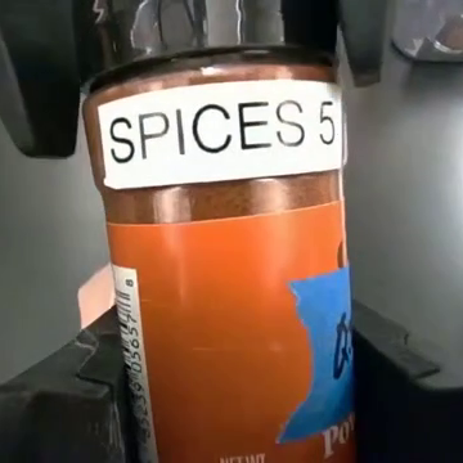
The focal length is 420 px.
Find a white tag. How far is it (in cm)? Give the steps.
Location: (256, 129)
Edges: (218, 84), (226, 179)
Span in pixels = √((226 − 218)² + (179 − 84)²) = 95 px
Real span ≈ 1.2 cm
Distance = focal length × real span / span in pixels = 420 × 1.2 / 95 = 5.3 cm
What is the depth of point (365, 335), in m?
0.07
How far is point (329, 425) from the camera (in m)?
0.07
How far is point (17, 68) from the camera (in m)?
0.07
